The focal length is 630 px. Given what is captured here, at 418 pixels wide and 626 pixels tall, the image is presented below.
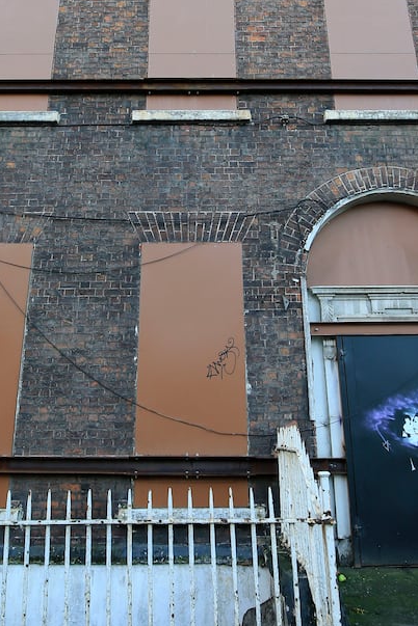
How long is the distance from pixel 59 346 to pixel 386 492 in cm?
384

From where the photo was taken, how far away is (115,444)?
269 inches

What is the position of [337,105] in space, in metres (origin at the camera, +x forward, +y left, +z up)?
(7.89, -1.66, 2.70)

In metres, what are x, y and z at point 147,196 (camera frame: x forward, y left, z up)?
(7.54, 0.75, 1.43)

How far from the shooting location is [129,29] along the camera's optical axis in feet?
26.8

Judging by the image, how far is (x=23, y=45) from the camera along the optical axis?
814cm

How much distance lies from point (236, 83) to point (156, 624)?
6066mm

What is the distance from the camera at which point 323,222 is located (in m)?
7.47

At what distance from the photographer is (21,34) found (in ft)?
26.9

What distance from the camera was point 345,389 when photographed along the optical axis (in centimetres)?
720

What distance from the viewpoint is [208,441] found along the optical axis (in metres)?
6.85

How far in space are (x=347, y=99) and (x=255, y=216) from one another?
2.10 metres

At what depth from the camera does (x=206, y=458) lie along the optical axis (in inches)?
267

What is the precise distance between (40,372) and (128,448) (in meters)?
1.28

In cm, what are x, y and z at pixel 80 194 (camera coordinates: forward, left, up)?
(753, 156, 145)

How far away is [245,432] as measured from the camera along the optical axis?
687cm

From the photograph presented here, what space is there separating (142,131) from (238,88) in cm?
137

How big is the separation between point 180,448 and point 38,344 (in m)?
1.93
